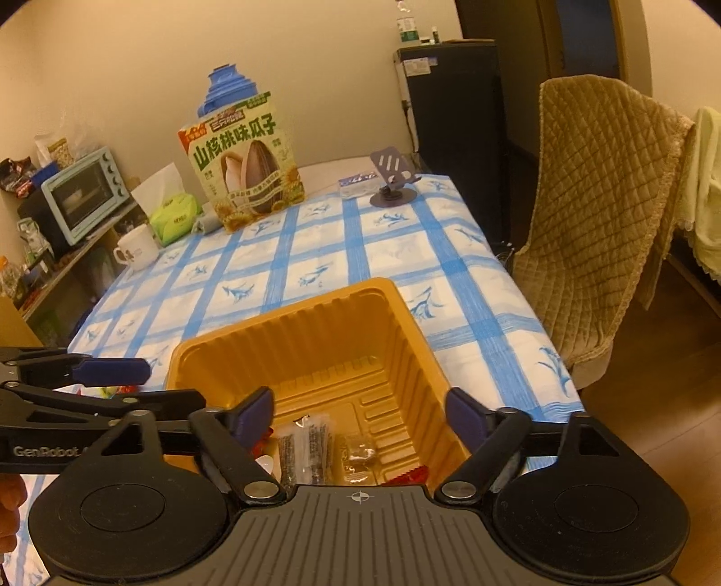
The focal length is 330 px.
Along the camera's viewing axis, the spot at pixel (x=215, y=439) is 7 cm out.
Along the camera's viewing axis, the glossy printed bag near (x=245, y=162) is 59 cm out.
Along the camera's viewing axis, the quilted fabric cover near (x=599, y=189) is 55 cm out.
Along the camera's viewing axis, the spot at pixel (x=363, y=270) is 43 cm out.
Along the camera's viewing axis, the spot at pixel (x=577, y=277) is 71 cm out.
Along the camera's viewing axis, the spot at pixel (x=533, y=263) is 86 cm out.
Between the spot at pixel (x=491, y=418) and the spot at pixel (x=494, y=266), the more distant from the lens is the spot at pixel (x=494, y=266).
